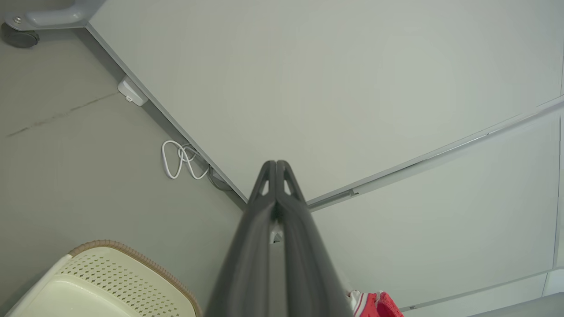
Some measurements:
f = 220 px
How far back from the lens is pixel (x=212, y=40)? Pixel (x=212, y=40) is at a depth of 615 mm.
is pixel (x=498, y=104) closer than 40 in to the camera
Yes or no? yes
